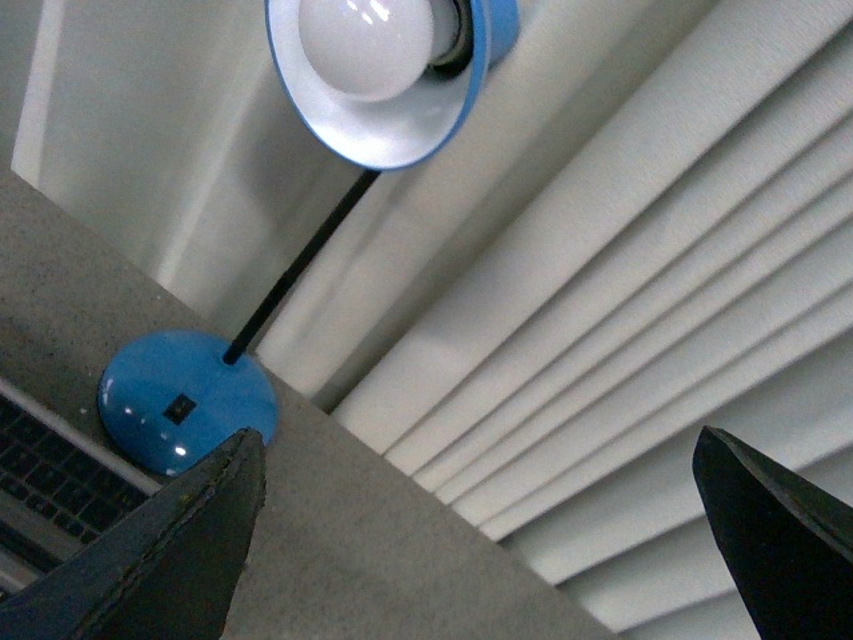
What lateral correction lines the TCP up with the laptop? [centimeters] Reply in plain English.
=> 24.1cm left, more or less.
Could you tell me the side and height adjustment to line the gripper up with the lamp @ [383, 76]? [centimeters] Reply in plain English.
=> 2.8cm left and 4.9cm up, then it's aligned.
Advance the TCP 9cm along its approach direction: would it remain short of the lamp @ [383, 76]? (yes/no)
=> Yes
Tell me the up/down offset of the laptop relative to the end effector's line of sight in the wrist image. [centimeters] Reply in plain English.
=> Move 19.0cm down.
